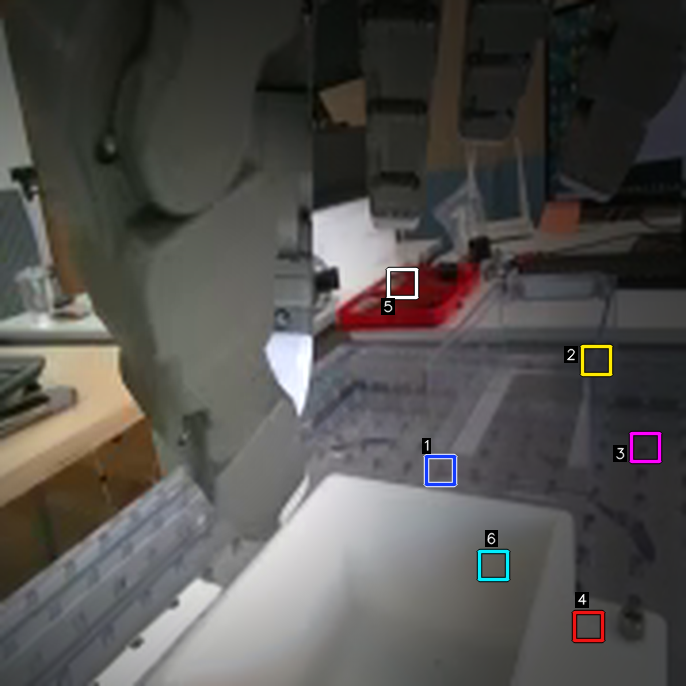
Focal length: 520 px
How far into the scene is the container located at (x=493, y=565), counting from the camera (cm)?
20.0
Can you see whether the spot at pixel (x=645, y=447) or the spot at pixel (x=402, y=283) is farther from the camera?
spot at pixel (x=402, y=283)
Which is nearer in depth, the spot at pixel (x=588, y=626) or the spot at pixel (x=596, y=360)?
spot at pixel (x=588, y=626)
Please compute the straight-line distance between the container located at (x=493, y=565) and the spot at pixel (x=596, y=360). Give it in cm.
15.3
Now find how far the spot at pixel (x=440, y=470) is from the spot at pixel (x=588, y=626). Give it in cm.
13.7
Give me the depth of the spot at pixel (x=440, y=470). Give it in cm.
34.6
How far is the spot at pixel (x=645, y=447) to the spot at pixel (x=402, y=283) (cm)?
73.7
